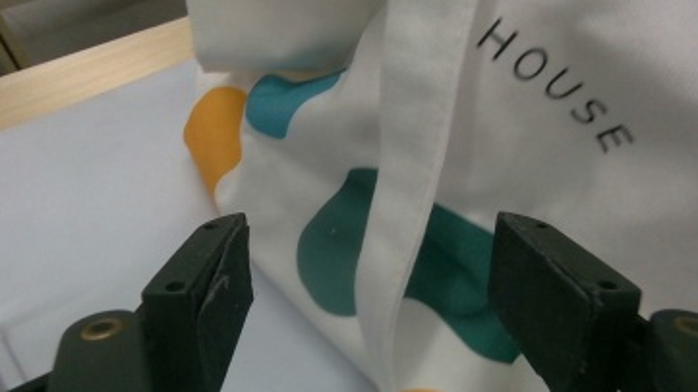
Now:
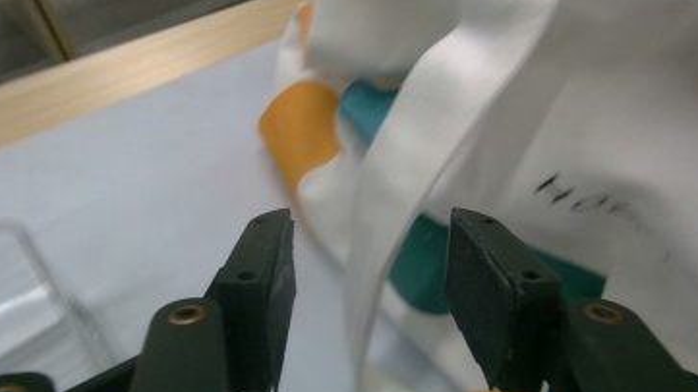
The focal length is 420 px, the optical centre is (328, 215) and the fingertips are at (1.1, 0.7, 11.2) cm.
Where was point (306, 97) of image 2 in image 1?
[221, 101]
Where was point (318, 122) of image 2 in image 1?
[230, 124]
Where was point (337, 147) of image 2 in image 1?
[241, 146]
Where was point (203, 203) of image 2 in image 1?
[125, 215]
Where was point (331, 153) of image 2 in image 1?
[239, 154]
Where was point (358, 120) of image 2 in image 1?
[266, 114]
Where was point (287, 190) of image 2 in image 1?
[209, 196]
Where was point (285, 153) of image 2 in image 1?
[205, 159]
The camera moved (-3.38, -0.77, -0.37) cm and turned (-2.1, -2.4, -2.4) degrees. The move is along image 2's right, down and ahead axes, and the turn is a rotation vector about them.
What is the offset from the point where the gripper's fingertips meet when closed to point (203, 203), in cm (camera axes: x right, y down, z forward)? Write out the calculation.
In image 1: (125, 215)
Lens distortion: small
Corrected for the turn = (125, 215) rotated by (2.1, 2.4, 2.4) degrees = (147, 192)
Disparity in x = 147 − 203 = -56 px
Pixels from centre = 147 − 328 = -181 px
Depth = (focal length × move right − pixels from centre × move ahead) / disparity = (420 × (-3.38) − (-181) × (-0.37)) / (-56) = (-1419.6 − 66.97) / (-56) = -1486.57 / (-56) = 26.5 cm
Right of the camera = (x − centre x) × depth / focal length = (203 − 328) × 26.5 / 420 = -7.9 cm
Down from the camera = (y − centre y) × depth / focal length = (203 − 215) × 26.5 / 420 = -0.8 cm
Offset = (right, down, depth) − fingertips = (-7.9, -0.8, 26.5) − (1.1, 0.7, 11.2) = (-9.0, -1.5, 15.3) cm
Is that point where the fingertips would close? no
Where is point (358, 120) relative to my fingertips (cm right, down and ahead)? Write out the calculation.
In image 1: (266, 114)
Lens distortion: small
Corrected for the turn = (266, 114) rotated by (2.1, 2.4, 2.4) degrees = (288, 96)
Disparity in x = 288 − 358 = -70 px
Pixels from centre = 288 − 328 = -40 px
Depth = (focal length × move right − pixels from centre × move ahead) / disparity = (420 × (-3.38) − (-40) × (-0.37)) / (-70) = (-1419.6 − 14.8) / (-70) = -1434.4 / (-70) = 20.5 cm
Right of the camera = (x − centre x) × depth / focal length = (358 − 328) × 20.5 / 420 = 1.5 cm
Down from the camera = (y − centre y) × depth / focal length = (120 − 215) × 20.5 / 420 = -4.6 cm
Offset = (right, down, depth) − fingertips = (1.5, -4.6, 20.5) − (1.1, 0.7, 11.2) = (0.4, -5.3, 9.3) cm
Is that point where the fingertips would close? no
